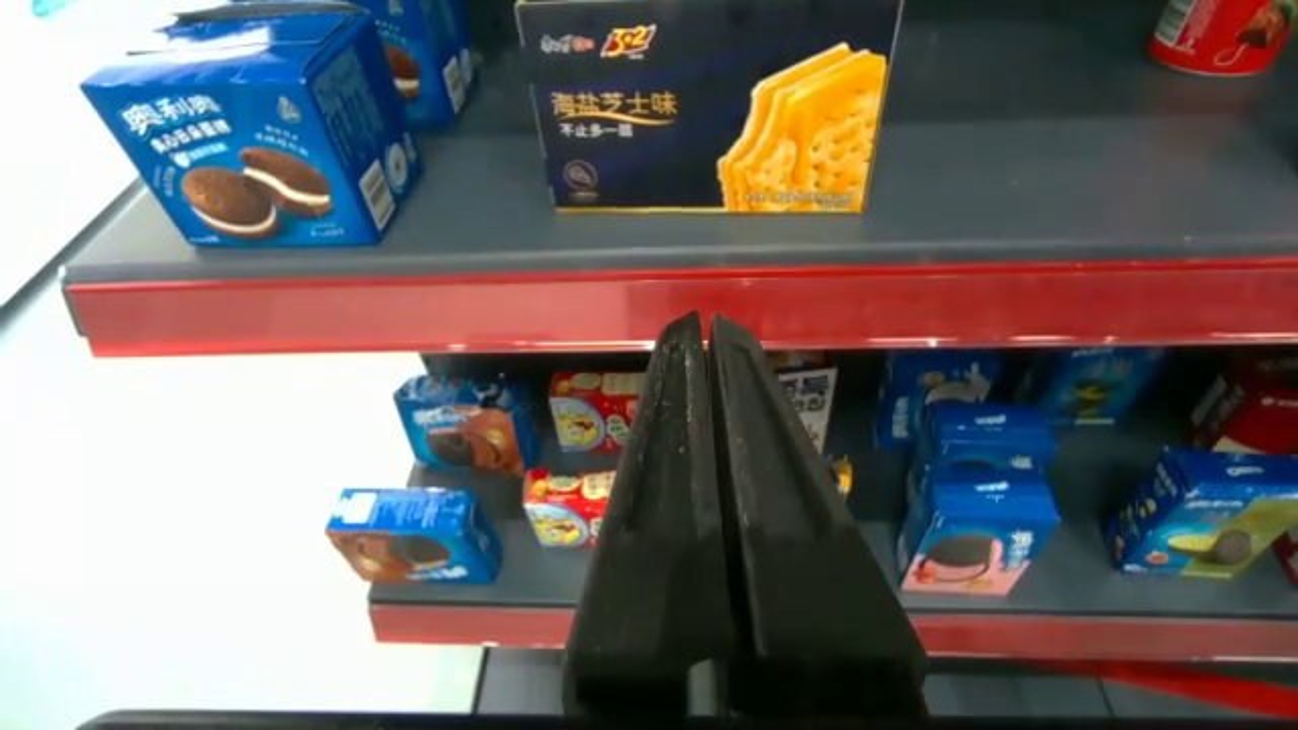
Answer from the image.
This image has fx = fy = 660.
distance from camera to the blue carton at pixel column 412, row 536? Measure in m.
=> 0.566 m
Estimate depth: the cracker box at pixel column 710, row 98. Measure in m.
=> 0.226 m
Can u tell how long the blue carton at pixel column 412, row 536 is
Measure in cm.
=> 14.5 cm
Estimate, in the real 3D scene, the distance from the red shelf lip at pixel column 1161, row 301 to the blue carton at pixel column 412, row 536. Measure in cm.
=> 53.6 cm
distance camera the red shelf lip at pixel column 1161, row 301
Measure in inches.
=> 9.3 in
